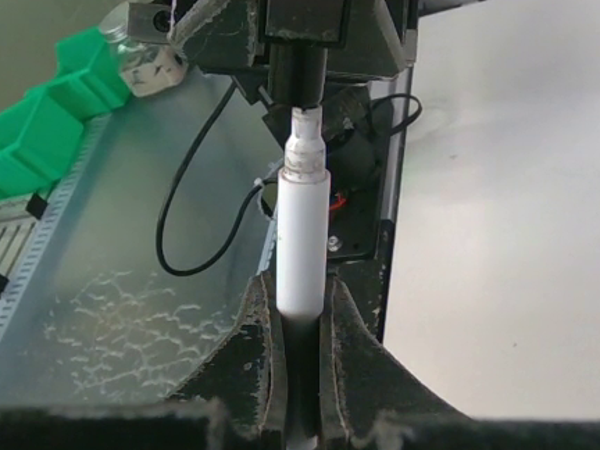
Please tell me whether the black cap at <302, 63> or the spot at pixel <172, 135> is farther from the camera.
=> The spot at pixel <172, 135>.
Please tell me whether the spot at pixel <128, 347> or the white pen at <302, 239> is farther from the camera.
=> The spot at pixel <128, 347>.
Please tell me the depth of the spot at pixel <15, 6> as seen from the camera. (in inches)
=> 57.5 in.
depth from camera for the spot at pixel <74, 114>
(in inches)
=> 35.2 in.
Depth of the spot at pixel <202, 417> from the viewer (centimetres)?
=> 3.5 cm.
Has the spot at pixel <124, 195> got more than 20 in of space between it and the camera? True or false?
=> True.
